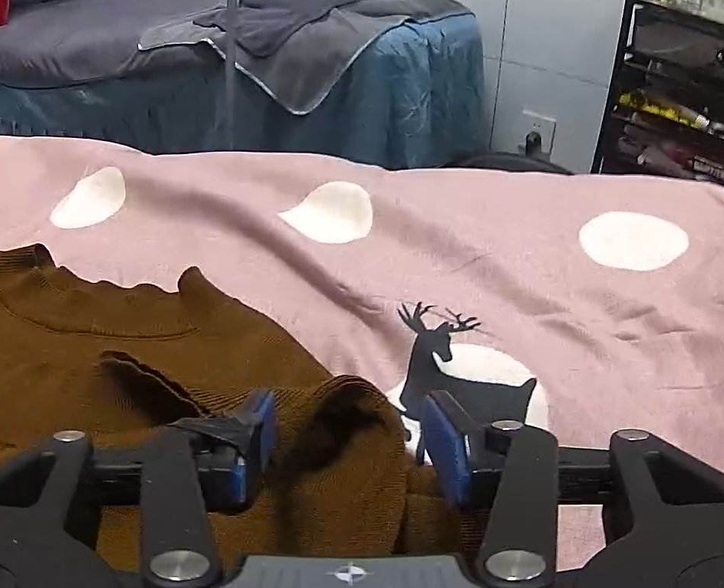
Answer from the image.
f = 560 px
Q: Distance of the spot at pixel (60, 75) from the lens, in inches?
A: 38.5in
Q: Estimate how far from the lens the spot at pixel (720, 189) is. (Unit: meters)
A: 0.333m
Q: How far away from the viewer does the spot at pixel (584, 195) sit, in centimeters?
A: 35.6cm
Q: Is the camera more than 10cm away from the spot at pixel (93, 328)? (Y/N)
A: Y
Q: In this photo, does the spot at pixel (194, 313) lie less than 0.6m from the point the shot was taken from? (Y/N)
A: Y
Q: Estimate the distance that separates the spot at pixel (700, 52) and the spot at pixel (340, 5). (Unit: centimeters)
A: 52.6cm
